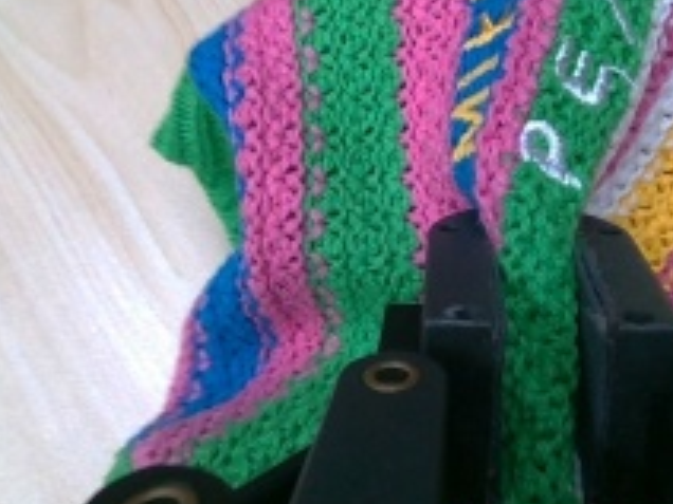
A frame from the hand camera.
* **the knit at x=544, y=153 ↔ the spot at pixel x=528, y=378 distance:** 0.031 meters
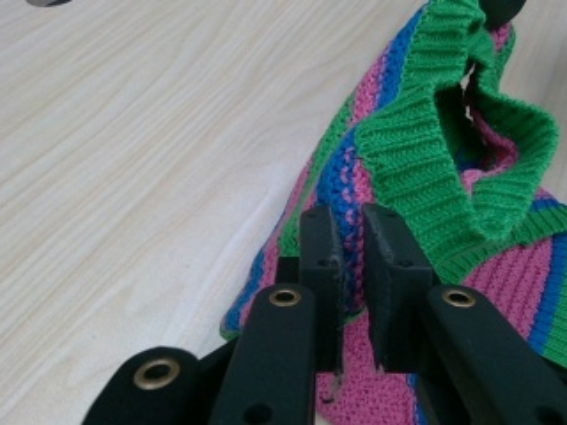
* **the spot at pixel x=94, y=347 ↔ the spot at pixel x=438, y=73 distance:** 0.184 meters
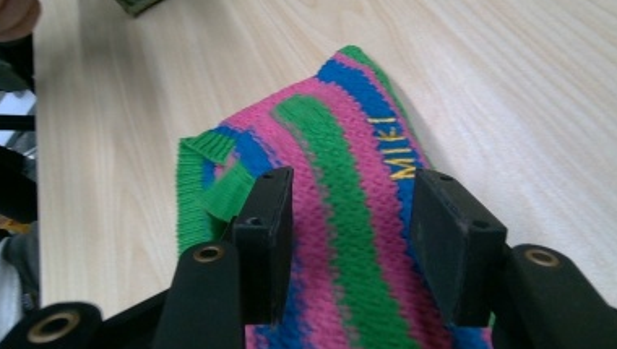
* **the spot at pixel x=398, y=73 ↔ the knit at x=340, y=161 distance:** 0.071 meters
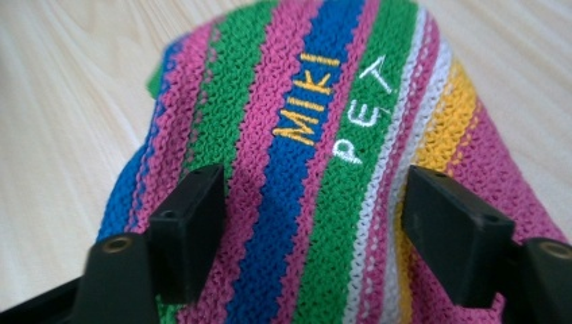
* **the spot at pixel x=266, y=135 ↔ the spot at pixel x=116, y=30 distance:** 0.143 meters
